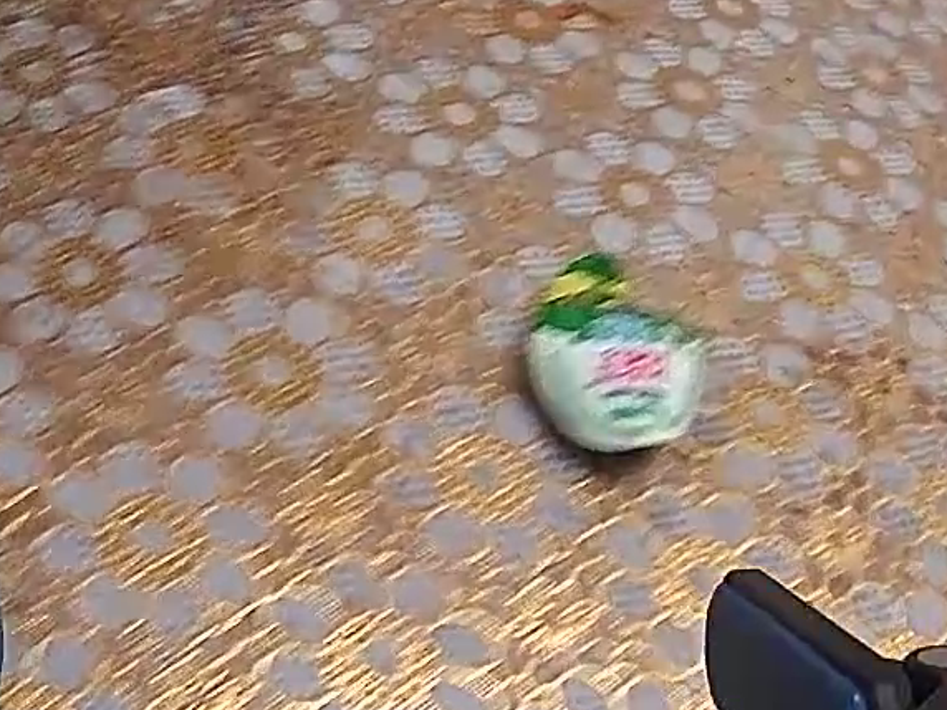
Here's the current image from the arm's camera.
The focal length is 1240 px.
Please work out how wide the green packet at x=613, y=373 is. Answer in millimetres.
41 mm
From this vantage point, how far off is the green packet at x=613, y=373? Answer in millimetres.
248 mm
